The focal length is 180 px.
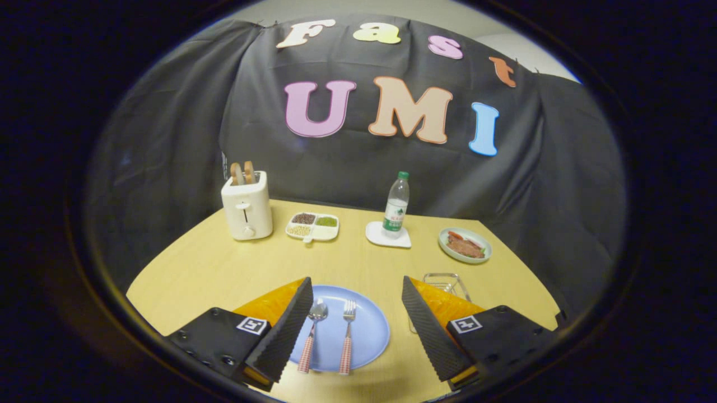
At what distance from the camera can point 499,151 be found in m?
0.685

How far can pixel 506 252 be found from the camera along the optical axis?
1.657ft

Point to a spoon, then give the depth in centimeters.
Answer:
(311,334), 21.3 centimeters

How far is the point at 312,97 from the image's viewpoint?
608mm

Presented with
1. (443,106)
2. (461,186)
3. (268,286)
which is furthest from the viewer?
(461,186)

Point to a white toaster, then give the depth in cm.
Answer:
(246,211), 38.5 cm

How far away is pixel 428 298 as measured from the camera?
10.6 centimetres

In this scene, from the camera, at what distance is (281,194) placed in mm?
788

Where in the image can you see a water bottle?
(396,208)

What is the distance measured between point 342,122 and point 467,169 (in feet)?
1.981

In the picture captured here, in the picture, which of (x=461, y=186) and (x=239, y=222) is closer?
(x=239, y=222)

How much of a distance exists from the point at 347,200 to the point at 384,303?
567 mm

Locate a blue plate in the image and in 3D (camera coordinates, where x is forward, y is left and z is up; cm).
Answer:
(367, 329), at (23.6, -0.8, -22.4)

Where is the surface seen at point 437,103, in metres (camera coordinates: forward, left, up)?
(0.623, -0.327, 0.525)

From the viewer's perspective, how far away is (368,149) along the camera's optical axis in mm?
716

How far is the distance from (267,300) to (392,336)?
250 millimetres

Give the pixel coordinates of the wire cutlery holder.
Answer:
[443, 281]

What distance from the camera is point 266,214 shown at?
43.2 centimetres

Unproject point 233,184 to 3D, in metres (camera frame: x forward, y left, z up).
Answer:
(0.398, 0.341, 0.075)

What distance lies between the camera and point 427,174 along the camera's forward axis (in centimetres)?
75.6

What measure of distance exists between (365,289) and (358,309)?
7.0 cm

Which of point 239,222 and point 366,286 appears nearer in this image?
point 366,286
